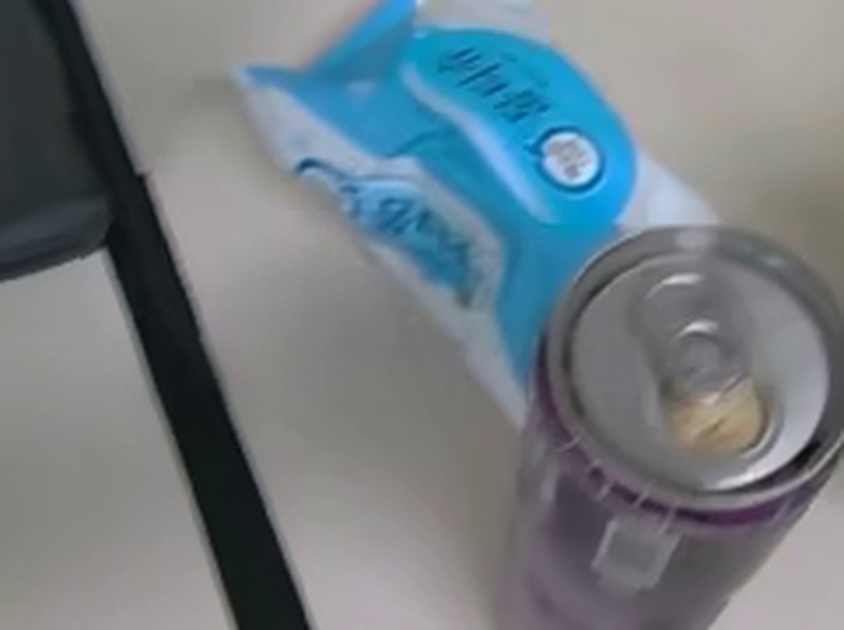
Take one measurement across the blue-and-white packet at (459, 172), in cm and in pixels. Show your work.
True span: about 7.8 cm
Opposite edges: (372, 251), (575, 68)
Span in pixels = sqrt((575 - 372)^2 + (251 - 68)^2) = 273 px
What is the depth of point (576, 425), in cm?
23.2
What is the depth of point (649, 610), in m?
0.28
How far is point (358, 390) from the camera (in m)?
0.39
